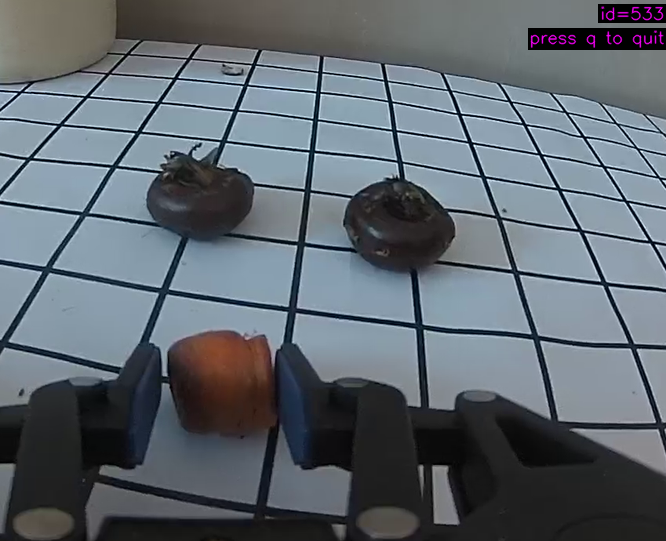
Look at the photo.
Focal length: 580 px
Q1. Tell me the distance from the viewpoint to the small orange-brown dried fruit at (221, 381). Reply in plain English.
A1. It's 13.4 cm away.

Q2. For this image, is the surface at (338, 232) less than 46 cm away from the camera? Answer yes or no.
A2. yes

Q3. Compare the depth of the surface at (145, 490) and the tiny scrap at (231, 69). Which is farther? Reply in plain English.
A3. The tiny scrap at (231, 69), I'd say.

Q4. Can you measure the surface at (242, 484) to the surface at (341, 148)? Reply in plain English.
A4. It's about 20.4 cm.

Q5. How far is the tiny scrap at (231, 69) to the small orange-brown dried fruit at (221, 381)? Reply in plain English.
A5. Somewhere around 30.1 cm.

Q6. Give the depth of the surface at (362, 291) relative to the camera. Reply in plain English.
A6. About 22.7 cm.

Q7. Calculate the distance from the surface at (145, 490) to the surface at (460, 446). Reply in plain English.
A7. 9.5 cm or so.

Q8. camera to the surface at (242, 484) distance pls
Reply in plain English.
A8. Estimated at 15.5 cm.

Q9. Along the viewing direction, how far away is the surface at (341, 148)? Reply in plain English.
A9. About 31.3 cm from the camera.

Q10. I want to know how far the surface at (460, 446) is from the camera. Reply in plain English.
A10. Somewhere near 9.2 cm.

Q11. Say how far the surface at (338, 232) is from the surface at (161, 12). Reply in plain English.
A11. Around 29.1 cm.

